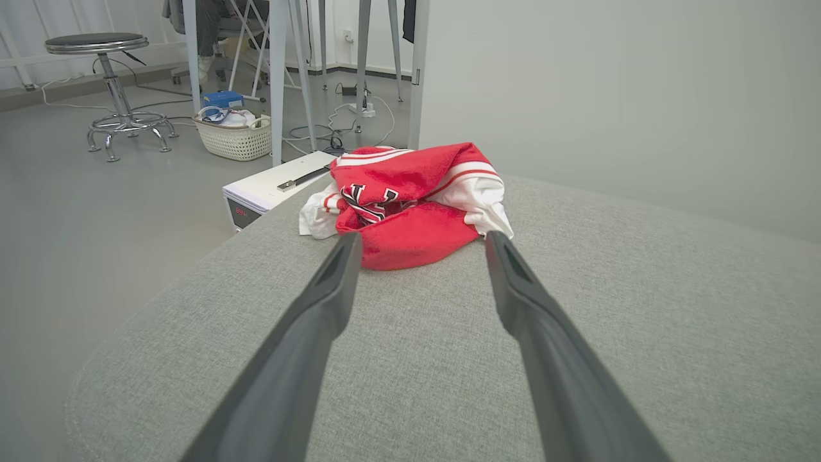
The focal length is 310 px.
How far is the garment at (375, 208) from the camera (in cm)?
31.9
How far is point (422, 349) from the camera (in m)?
0.228
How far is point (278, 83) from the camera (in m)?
1.023
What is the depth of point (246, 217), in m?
0.801
